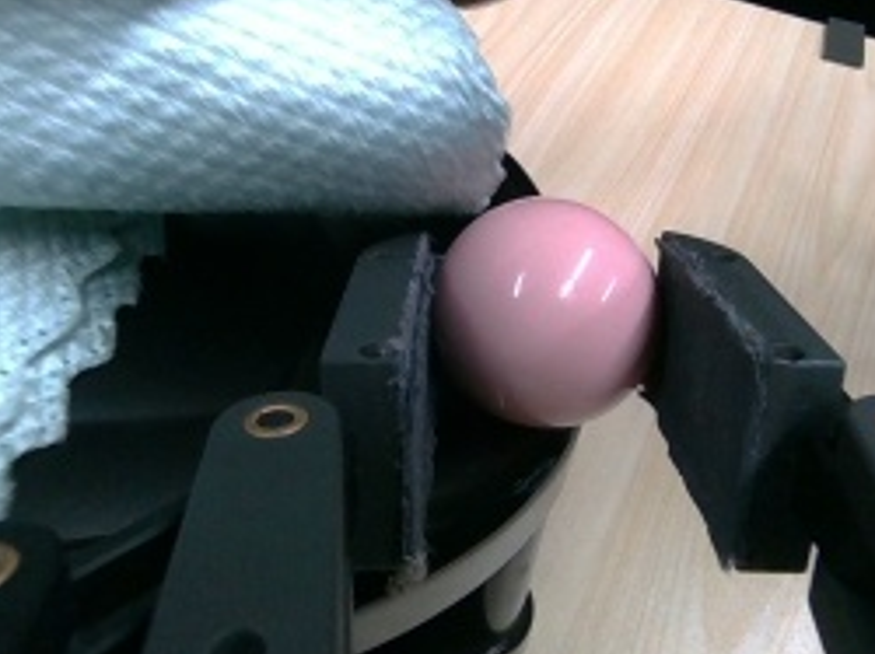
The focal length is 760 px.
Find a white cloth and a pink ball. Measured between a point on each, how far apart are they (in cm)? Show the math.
White cloth: pixel (89, 124), depth ≈ 6.1 cm
Pink ball: pixel (547, 309), depth ≈ 10.4 cm
Gap in the image plane ≈ 4.5 cm
Depth gap = 10.4 - 6.1 = 4.3 cm
Distance = sqrt(gap in the image plane^2 + depth gap^2) = sqrt(4.5^2 + 4.3^2) = 6.2 cm
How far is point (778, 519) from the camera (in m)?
0.09
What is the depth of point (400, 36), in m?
0.07
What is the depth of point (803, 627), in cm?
20.4
